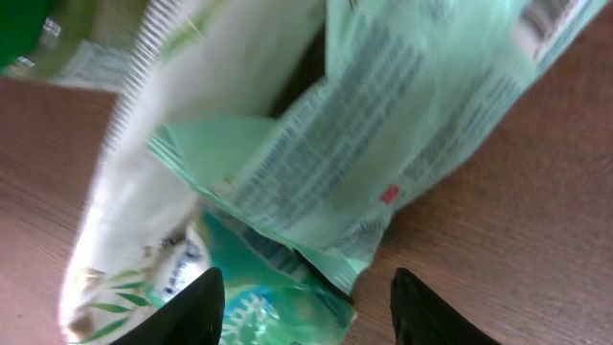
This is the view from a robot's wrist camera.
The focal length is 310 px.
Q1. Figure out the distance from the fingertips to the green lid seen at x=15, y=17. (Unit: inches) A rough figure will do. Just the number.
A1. 4

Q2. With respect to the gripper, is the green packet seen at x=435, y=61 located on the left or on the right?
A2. right

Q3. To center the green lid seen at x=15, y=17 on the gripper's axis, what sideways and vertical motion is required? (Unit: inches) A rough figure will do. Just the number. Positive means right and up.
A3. -3, 3

